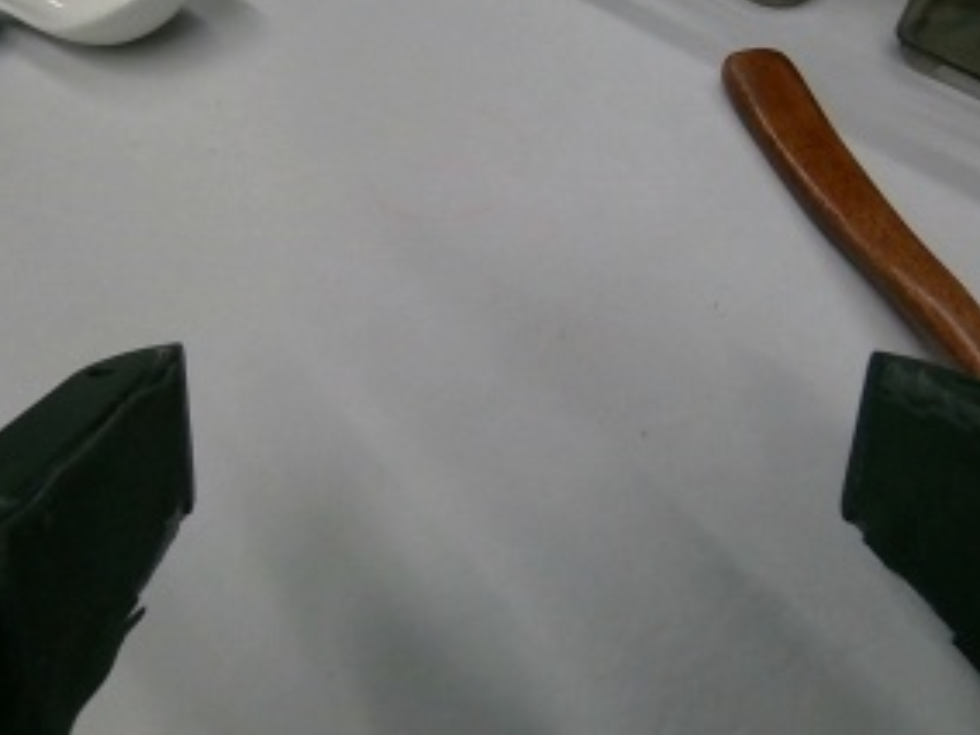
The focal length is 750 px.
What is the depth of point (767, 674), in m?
0.106
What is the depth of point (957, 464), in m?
0.070
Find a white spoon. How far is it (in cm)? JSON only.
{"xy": [105, 8], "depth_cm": 21.4}
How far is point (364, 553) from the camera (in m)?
0.123
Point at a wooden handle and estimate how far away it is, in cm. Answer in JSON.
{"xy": [785, 119], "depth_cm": 16.5}
